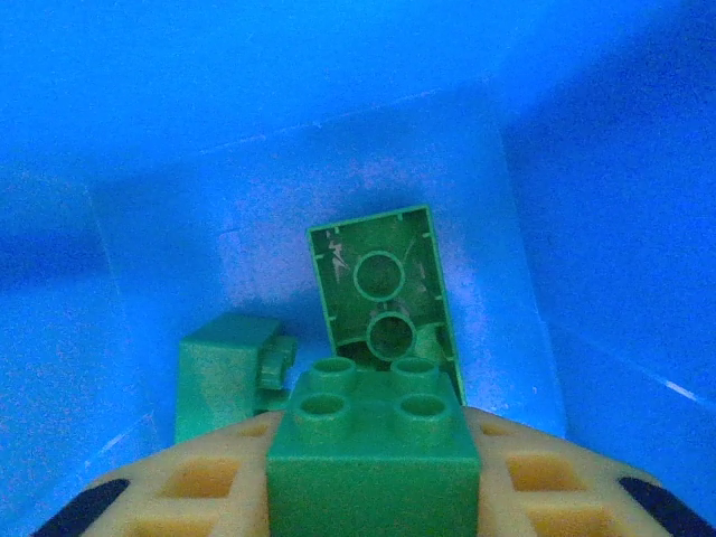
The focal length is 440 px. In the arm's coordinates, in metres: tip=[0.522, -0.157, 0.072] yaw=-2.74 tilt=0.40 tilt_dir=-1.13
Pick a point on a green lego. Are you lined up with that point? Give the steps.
Green lego: pixel (235, 360)
Spot straight below the gripper: (369, 434)
Error right in the image ≈ -0.034 m
Error up in the image ≈ 0.012 m
Image right, in the arm's axes = (cos(yaw), sin(yaw)) = (cos(-2.74), sin(-2.74)) = (-0.920, -0.391)
Image up, in the arm's axes = (-sin(yaw), cos(yaw)) = (0.391, -0.920)
Move = error right × image right + error up × image up = -0.034 × (-0.920, -0.391) + 0.012 × (0.391, -0.920) = (0.036, 0.002) m
Goal = tip + move = (0.522, -0.157) + (0.036, 0.002) = (0.558, -0.155) m
Length of the move = √(0.036² + 0.002²) = 0.036 m
Lined up (within 0.02 m)? 0.036 ≥ 0.02, so no
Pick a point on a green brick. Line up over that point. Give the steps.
Green brick: pixel (376, 263)
Spot straight below the gripper: (369, 434)
Error right in the image ≈ 0.001 m
Error up in the image ≈ 0.035 m
Image right, in the arm's axes = (cos(yaw), sin(yaw)) = (cos(-2.74), sin(-2.74)) = (-0.920, -0.391)
Image up, in the arm's axes = (-sin(yaw), cos(yaw)) = (0.391, -0.920)
Move = error right × image right + error up × image up = 0.001 × (-0.920, -0.391) + 0.035 × (0.391, -0.920) = (0.013, -0.033) m
Goal = tip + move = (0.522, -0.157) + (0.013, -0.033) = (0.535, -0.190) m
Length of the move = √(0.013² + (-0.033)²) = 0.035 m
Already lined up (within 0.02 m)? 0.035 ≥ 0.02, so no
